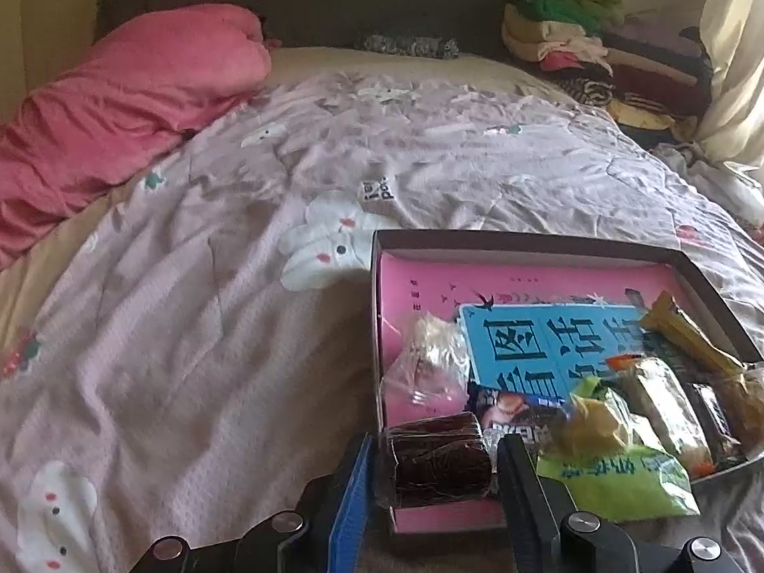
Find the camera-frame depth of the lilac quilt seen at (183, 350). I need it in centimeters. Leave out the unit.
23.2

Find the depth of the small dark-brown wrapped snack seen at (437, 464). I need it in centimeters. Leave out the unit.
10.9

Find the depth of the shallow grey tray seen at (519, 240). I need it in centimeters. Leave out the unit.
33.1

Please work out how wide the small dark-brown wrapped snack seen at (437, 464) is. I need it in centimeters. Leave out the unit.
3.1

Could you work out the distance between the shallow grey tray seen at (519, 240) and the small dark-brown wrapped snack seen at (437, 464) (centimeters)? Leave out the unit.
25.9

